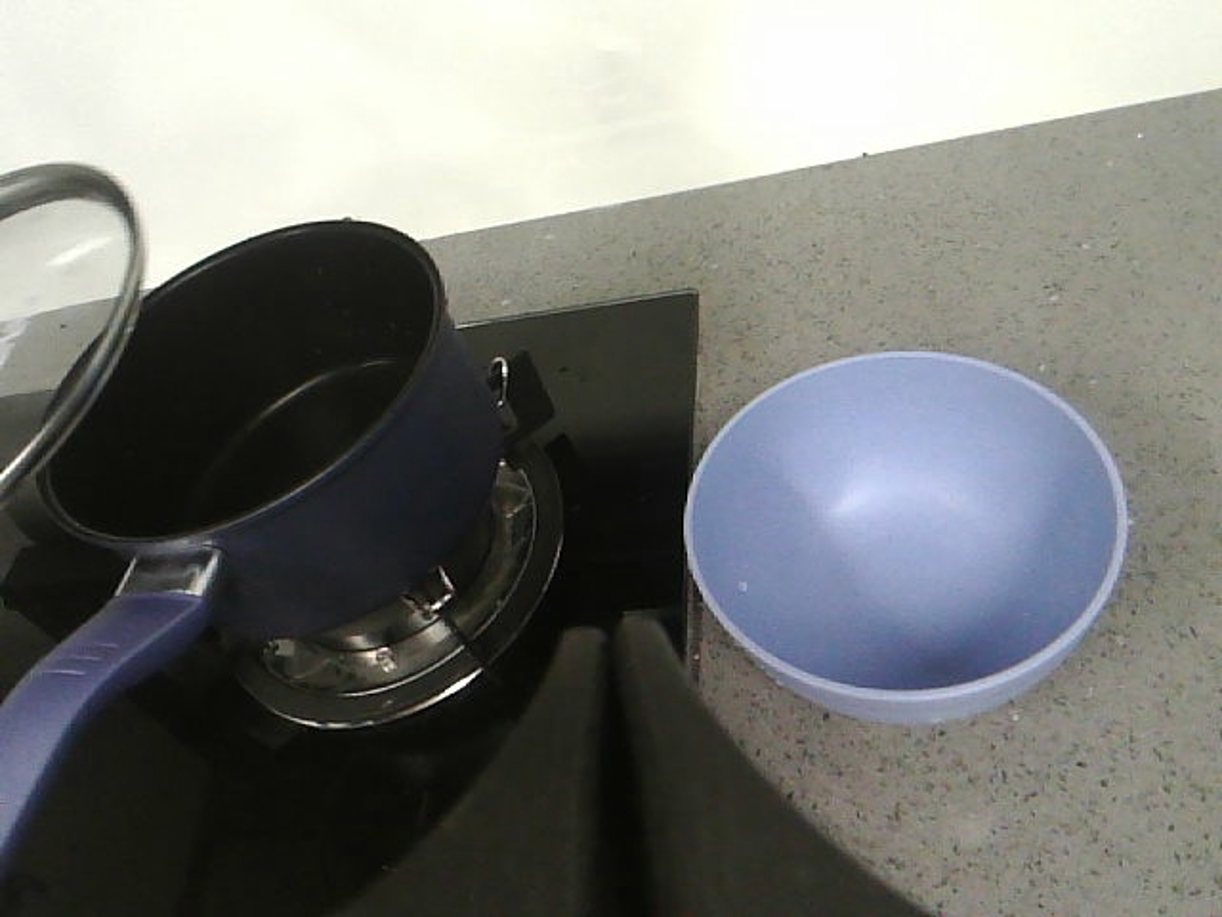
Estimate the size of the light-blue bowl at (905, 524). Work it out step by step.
Real size ≈ 14.9 cm
Edges: (771, 390), (1051, 670)
Size in the image = √((1051 − 771)² + (670 − 390)²) = 396 px
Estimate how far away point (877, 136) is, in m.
0.576
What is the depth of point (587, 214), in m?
0.621
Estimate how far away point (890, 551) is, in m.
0.392
